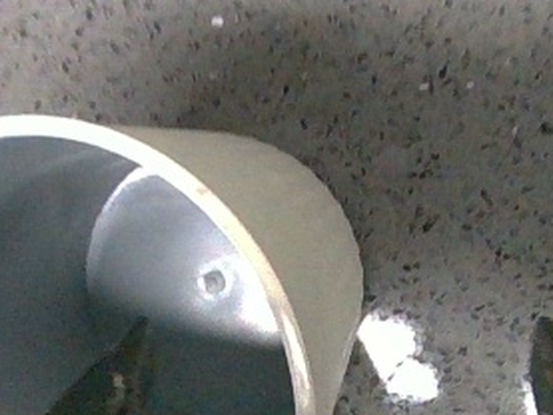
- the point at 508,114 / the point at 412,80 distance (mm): 24
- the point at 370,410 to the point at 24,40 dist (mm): 133
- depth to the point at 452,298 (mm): 195
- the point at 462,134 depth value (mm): 191
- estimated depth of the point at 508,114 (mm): 189
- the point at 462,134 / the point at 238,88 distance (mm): 57
